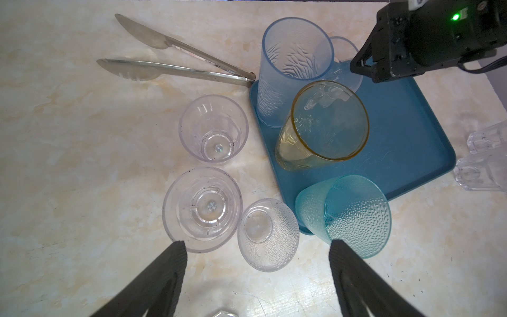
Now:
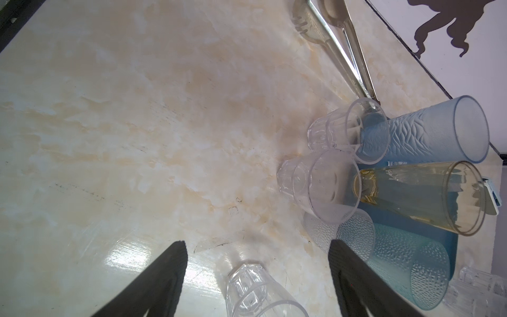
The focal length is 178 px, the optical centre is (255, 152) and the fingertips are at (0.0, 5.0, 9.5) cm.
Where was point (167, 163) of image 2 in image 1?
[72, 292]
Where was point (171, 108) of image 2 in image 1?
[50, 242]
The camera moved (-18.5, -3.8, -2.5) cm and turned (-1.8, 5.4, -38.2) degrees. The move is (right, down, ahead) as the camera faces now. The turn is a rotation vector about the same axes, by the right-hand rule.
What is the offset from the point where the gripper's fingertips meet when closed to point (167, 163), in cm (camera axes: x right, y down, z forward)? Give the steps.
In image 1: (72, 292)
Lens distortion: small
Corrected for the turn = (72, 292) rotated by (1.8, -5.4, 38.2) degrees = (-17, 137)
Parallax in x = -17 − 167 = -184 px
Pixels from centre = -17 − 255 = -272 px
Depth = (focal length × move right − pixels from centre × move ahead) ÷ parallax = (178 × (-18.5) − (-272) × (-2.5)) ÷ (-184) = (-3293 − 680) ÷ (-184) = -3973 ÷ (-184) = 21.6 cm
Right of the camera = (x − centre x) × depth ÷ focal length = (167 − 255) × 21.6 ÷ 178 = -10.7 cm
Down from the camera = (y − centre y) × depth ÷ focal length = (163 − 152) × 21.6 ÷ 178 = 1.3 cm
Offset = (right, down, depth) − fingertips = (-10.7, 1.3, 21.6) − (0.0, 5.0, 9.5) = (-10.7, -3.7, 12.1) cm
If I closed now, would that point be between the fingertips? no
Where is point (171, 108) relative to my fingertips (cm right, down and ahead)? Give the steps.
In image 1: (50, 242)
Lens distortion: small
Corrected for the turn = (50, 242) rotated by (1.8, -5.4, 38.2) degrees = (-5, 77)
Parallax in x = -5 − 171 = -176 px
Pixels from centre = -5 − 255 = -260 px
Depth = (focal length × move right − pixels from centre × move ahead) ÷ parallax = (178 × (-18.5) − (-260) × (-2.5)) ÷ (-176) = (-3293 − 650) ÷ (-176) = -3943 ÷ (-176) = 22.4 cm
Right of the camera ≈ -10.6 cm
Down from the camera ≈ -5.2 cm
Offset = (right, down, depth) − fingertips = (-10.6, -5.2, 22.4) − (0.0, 5.0, 9.5) = (-10.6, -10.2, 12.9) cm
If I closed now, would that point be between the fingertips? no
